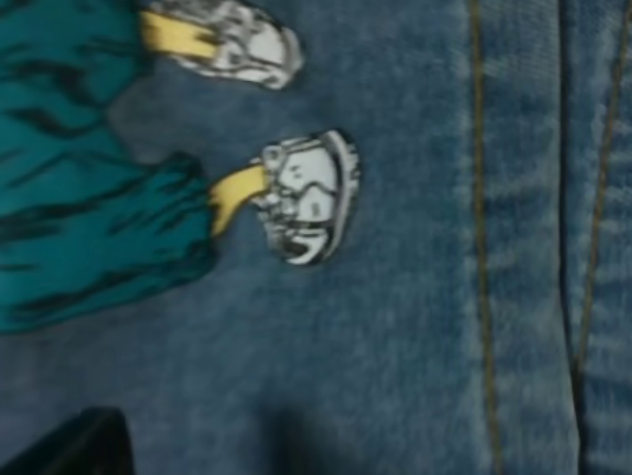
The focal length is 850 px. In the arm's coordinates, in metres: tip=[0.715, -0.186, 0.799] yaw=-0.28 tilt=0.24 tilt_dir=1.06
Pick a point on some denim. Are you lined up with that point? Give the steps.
Denim: pixel (454, 396)
Going straight down, the gripper lands at: (433, 357)
Offset right in the image ≈ 0.004 m
Offset up in the image ≈ -0.007 m
Image right, in the arm's axes = (cos(yaw), sin(yaw)) = (cos(-0.28), sin(-0.28)) = (0.961, -0.276)
Image up, in the arm's axes = (-sin(yaw), cos(yaw)) = (0.276, 0.961)
Move = offset right × image right + offset up × image up = 0.004 × (0.961, -0.276) + (-0.007) × (0.276, 0.961) = (0.002, -0.008) m
New position = tip + move = (0.715, -0.186) + (0.002, -0.008) = (0.717, -0.194) m
Distance to move = √(0.002² + (-0.008)²) = 0.008 m
Lined up (within 0.02 m)? 0.008 < 0.02, so yes
